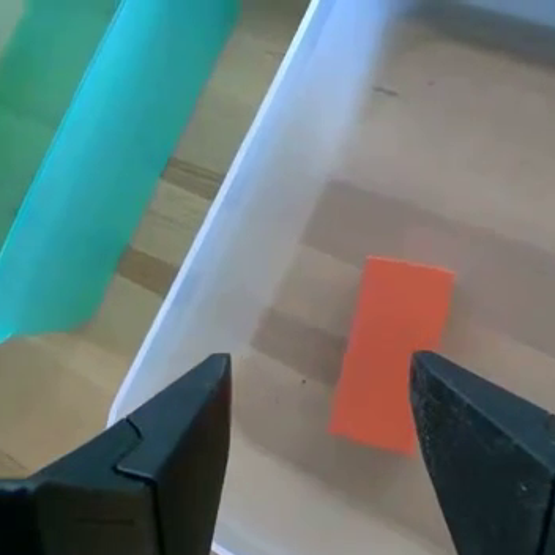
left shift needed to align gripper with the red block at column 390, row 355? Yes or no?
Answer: no
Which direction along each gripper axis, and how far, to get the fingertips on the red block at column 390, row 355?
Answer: 2.7 centimeters right, then 2.6 centimeters down, then 5.5 centimeters forward
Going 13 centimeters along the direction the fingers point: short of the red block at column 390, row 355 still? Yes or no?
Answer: no
